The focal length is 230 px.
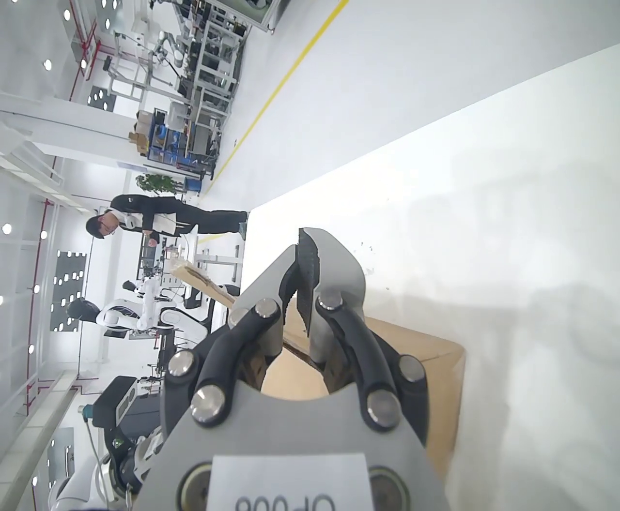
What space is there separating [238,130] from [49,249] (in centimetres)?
544.2

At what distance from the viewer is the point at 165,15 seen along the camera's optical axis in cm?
392.5

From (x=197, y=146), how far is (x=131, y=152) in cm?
134.5

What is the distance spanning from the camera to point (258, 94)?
2978 mm

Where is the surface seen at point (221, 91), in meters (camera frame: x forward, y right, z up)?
(4.199, -1.509, 2.877)

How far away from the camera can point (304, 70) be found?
6.428 ft

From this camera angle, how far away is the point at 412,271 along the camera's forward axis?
0.900ft

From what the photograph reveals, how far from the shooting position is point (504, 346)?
0.622ft

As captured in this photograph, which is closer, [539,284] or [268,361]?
[268,361]

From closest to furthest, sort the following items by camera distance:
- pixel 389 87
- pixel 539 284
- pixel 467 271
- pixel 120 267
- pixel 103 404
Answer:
1. pixel 539 284
2. pixel 467 271
3. pixel 103 404
4. pixel 389 87
5. pixel 120 267

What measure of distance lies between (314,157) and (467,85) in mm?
1033

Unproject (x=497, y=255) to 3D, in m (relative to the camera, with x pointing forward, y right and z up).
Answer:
(0.201, 0.176, -0.009)

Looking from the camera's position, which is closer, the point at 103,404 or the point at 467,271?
the point at 467,271

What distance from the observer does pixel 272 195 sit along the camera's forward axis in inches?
88.27

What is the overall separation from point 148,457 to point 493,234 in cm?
47.0

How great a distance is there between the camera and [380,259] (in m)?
0.32

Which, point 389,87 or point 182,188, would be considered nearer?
point 389,87

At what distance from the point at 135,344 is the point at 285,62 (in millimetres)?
5973

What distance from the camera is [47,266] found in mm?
5011

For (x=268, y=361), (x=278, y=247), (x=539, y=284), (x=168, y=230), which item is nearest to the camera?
(x=268, y=361)

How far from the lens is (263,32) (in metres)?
3.17

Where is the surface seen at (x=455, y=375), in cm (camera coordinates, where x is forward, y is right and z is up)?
(20.7, 14.2, -12.1)

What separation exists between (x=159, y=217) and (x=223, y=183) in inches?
92.06
